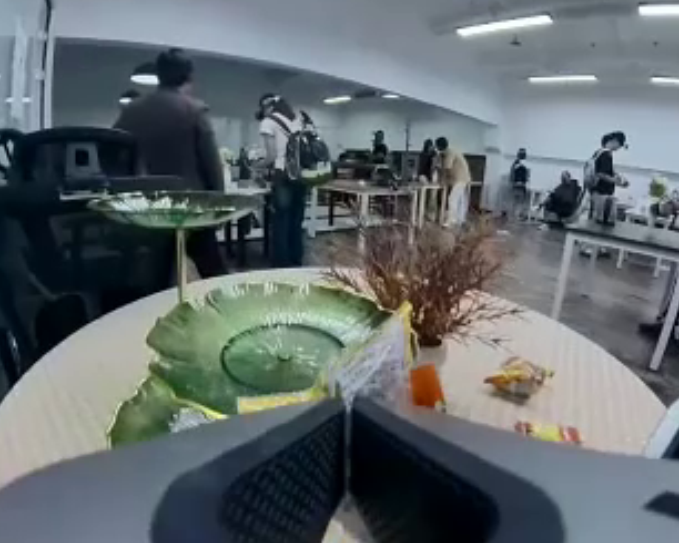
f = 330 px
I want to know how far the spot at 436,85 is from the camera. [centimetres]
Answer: That's 479.3 centimetres.
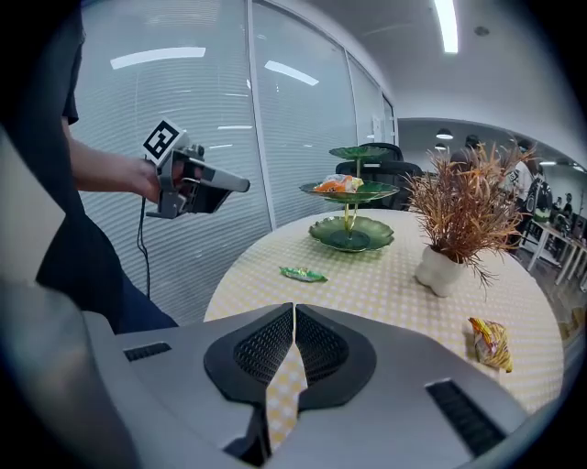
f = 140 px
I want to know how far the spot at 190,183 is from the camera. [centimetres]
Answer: That's 19.5 centimetres.
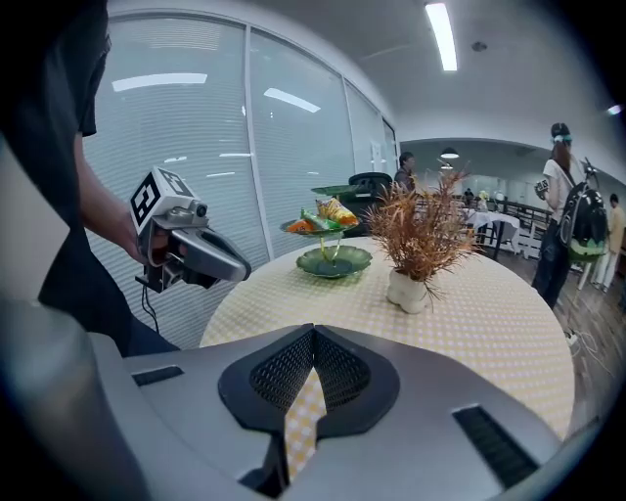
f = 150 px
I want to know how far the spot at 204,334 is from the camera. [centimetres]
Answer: That's 26.8 centimetres.
